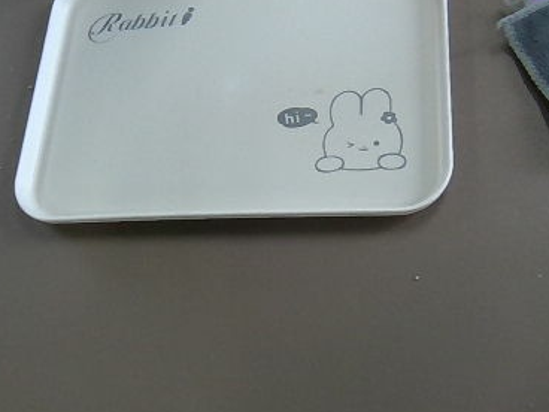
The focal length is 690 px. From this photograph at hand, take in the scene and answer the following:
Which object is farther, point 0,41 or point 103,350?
point 0,41

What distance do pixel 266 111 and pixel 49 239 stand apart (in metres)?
0.18

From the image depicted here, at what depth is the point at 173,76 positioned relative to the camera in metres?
0.52

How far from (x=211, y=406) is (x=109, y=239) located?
0.460 feet

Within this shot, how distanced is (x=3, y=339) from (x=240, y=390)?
6.78 inches

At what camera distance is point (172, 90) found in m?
0.52

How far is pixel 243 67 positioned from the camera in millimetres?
514

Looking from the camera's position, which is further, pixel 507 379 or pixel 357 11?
pixel 357 11

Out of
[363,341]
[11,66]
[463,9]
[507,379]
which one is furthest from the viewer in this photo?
[11,66]

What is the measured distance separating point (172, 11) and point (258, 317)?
0.26 meters

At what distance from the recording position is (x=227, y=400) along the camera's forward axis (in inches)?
16.33

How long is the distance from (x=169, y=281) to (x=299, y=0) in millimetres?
233

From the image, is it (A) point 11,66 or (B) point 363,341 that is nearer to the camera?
(B) point 363,341

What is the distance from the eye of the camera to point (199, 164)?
0.49 m

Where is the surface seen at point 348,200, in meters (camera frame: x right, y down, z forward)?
(0.048, -0.003, 0.450)

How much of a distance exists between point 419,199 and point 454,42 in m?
0.12

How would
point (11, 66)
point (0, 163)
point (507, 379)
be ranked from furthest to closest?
point (11, 66) → point (0, 163) → point (507, 379)

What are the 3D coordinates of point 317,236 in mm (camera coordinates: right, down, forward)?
(28, 20, 447)

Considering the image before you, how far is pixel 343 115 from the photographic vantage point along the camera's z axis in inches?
18.83

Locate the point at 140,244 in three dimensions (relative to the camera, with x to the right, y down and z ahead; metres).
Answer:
(-0.092, 0.026, 0.473)

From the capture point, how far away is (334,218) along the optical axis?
450 mm

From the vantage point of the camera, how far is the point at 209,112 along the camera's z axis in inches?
19.83

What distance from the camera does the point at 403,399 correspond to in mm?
394
